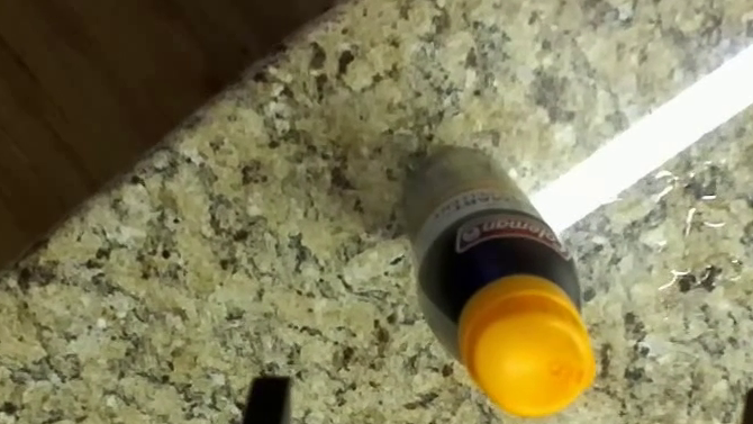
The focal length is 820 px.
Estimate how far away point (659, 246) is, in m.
0.404
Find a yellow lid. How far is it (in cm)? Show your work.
Pixel: (528, 355)
Opposite edges: (489, 283), (562, 407)
Span in pixels = √((562 − 489)² + (407 − 283)²) = 144 px
Real span ≈ 3.8 cm
Depth = focal length × real span ÷ span in pixels = 820 × 3.8 ÷ 144 = 21.6 cm
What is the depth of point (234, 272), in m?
0.411
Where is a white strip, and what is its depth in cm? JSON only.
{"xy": [747, 78], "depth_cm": 37.7}
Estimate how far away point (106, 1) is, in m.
1.177
